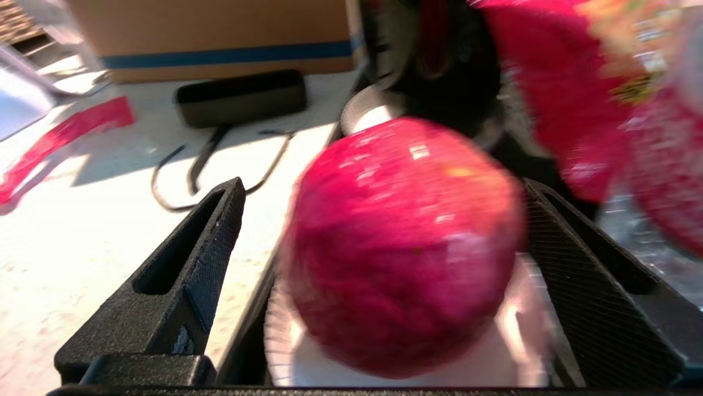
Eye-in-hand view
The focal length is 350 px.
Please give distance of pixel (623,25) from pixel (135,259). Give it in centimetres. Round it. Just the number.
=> 25
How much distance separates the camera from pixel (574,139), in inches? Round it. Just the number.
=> 7
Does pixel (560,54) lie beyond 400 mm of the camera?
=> No.
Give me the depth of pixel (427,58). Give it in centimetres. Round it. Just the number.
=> 23
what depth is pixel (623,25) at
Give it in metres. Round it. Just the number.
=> 0.14
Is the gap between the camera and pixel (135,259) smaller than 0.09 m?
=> No.
